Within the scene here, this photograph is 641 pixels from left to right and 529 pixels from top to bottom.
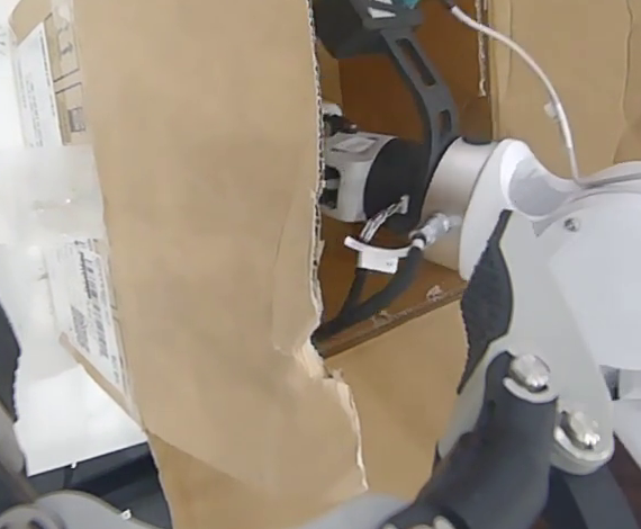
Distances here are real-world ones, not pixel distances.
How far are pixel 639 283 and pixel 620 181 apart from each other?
0.155ft

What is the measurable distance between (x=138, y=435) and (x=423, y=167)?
1.016ft

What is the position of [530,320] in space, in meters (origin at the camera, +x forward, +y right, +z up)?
(0.104, 0.037, -0.009)

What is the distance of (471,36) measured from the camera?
411mm

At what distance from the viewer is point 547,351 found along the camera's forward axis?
99mm

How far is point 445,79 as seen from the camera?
0.434 m

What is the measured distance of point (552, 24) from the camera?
406 millimetres

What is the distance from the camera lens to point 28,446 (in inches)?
14.72

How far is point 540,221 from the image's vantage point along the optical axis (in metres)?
0.264

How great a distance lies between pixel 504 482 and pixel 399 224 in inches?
9.55

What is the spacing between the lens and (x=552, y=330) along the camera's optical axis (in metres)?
0.103

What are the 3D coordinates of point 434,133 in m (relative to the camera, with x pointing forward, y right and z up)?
(0.293, 0.061, 0.070)

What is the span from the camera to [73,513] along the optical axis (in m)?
0.060

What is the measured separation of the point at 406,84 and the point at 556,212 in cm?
9.6

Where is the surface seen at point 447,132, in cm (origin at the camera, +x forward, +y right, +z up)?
(30.2, 6.9, 7.3)

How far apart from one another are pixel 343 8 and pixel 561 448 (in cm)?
24.0

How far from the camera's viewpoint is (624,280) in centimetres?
24.1
